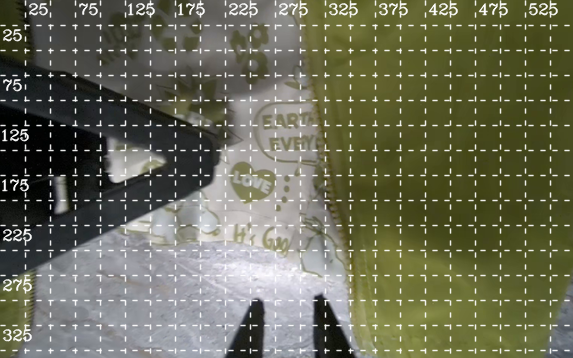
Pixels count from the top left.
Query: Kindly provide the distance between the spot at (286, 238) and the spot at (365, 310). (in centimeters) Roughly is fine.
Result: Approximately 6 cm.
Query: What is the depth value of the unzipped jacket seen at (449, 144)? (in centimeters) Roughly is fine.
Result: Approximately 13 cm.
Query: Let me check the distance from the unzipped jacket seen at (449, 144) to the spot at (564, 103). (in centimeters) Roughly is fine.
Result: Approximately 5 cm.
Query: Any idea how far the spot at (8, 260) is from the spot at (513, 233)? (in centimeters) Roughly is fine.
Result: Approximately 20 cm.
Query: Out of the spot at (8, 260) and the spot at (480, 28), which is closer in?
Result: The spot at (8, 260).
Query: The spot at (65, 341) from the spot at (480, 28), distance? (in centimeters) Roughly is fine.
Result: Approximately 36 cm.
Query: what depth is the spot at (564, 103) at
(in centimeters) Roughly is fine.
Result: Approximately 12 cm.
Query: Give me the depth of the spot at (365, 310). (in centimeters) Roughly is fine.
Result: Approximately 15 cm.
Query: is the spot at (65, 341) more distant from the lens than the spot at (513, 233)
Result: Yes.
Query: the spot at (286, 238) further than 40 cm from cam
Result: No.
